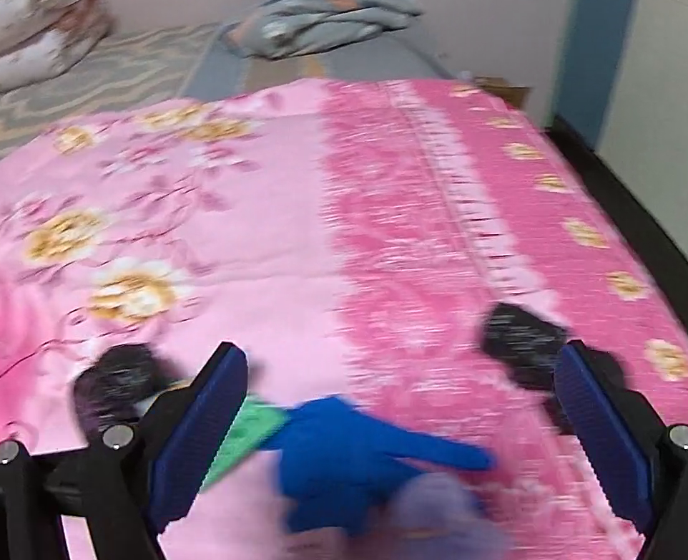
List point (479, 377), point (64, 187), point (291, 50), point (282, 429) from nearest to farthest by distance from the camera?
point (282, 429) → point (479, 377) → point (64, 187) → point (291, 50)

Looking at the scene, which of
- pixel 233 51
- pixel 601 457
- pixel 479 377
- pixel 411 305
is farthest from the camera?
pixel 233 51

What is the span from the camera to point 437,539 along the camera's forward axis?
0.183 m

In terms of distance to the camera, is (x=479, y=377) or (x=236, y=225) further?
(x=236, y=225)

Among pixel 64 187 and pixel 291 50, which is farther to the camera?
pixel 291 50

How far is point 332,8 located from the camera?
999 millimetres

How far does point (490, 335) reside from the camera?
30.1 cm

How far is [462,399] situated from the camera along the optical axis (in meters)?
0.287

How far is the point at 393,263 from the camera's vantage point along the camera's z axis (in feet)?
1.247

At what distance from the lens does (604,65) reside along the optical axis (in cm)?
119.1

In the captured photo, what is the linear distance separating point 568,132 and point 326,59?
109.5 cm

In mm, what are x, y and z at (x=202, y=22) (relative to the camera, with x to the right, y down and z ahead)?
(-558, -921, 1366)

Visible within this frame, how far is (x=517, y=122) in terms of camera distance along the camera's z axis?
61.9cm

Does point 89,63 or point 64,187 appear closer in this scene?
point 64,187

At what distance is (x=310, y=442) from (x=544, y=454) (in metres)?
0.147

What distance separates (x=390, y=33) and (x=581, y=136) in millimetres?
857

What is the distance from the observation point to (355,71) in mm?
876

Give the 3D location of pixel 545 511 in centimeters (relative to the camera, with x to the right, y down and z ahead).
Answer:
(11.3, 14.3, 21.7)

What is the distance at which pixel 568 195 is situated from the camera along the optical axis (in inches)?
18.45

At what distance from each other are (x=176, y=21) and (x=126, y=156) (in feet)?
3.904

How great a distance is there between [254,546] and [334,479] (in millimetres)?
64

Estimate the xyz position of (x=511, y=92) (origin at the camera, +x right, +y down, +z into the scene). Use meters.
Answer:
(0.557, -0.626, 1.302)

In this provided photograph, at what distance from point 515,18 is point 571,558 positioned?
1.717 m
